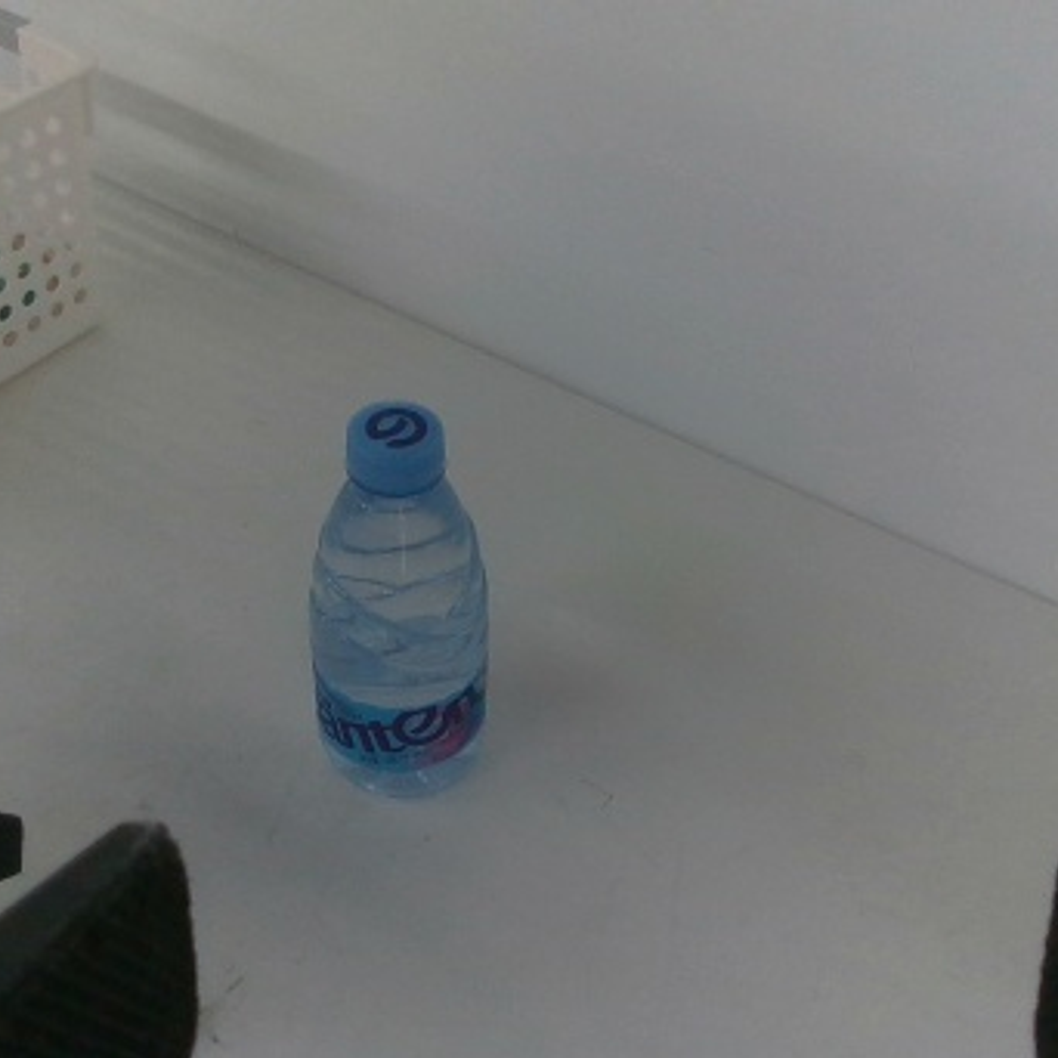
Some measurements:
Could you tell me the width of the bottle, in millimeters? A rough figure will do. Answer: Around 62 mm
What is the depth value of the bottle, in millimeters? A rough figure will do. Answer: Around 463 mm
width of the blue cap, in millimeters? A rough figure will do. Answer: Around 30 mm
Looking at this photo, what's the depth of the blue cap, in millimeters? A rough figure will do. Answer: Around 440 mm
